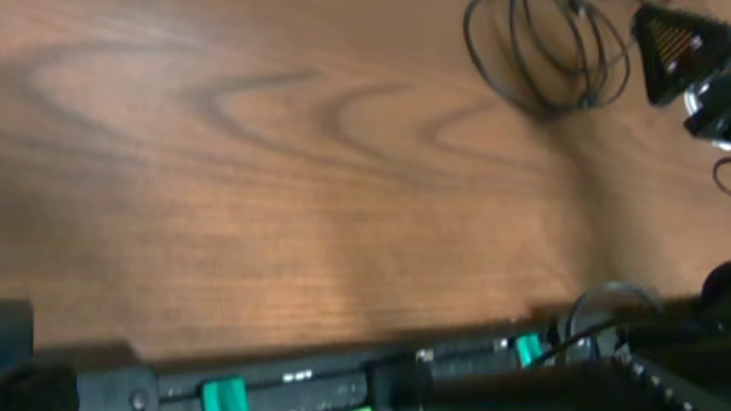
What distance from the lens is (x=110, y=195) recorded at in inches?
12.35

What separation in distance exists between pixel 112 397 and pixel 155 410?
0.072ft

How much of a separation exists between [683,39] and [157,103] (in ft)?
1.15

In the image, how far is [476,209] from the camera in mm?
473

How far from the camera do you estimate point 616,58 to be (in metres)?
0.70

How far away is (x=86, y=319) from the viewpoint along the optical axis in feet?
0.94

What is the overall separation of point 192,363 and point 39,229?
109mm

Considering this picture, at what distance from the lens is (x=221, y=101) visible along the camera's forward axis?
375 millimetres

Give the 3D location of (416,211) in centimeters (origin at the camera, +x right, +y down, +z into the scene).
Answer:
(3.8, 0.4, 43.6)

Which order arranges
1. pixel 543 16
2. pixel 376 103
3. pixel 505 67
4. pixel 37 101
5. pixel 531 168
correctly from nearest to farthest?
1. pixel 37 101
2. pixel 376 103
3. pixel 531 168
4. pixel 505 67
5. pixel 543 16

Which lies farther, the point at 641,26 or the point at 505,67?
the point at 505,67

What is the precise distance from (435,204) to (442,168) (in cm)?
3.6

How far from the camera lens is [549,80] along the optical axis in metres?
0.60

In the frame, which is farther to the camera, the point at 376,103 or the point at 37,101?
the point at 376,103

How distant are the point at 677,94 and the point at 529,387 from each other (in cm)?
23.5

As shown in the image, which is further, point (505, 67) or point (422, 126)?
point (505, 67)

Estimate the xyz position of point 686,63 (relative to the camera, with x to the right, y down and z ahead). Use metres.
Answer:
(0.213, -0.095, 0.385)

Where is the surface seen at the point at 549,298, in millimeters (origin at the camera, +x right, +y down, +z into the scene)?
(151, 77, 482)

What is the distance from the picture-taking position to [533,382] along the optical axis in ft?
0.98

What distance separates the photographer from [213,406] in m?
0.28

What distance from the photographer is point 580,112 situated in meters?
0.61

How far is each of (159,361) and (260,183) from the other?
128mm

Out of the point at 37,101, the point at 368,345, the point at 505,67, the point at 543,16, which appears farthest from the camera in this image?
the point at 543,16
